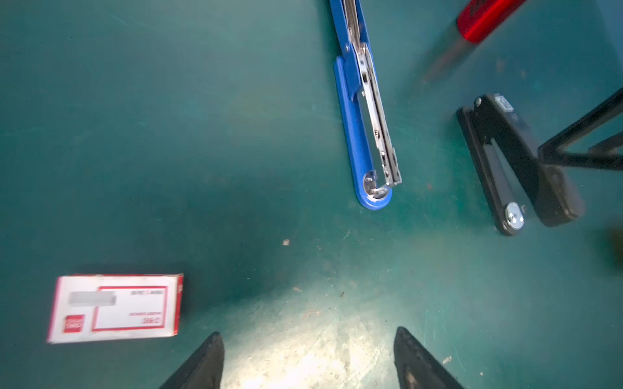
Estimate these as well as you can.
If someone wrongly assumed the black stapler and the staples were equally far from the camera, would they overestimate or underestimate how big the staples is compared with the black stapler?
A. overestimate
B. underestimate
A.
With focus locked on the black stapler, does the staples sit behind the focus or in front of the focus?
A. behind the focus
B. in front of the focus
B.
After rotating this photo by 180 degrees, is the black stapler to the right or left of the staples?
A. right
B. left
B.
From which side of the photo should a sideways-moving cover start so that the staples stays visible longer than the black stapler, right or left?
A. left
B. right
B.
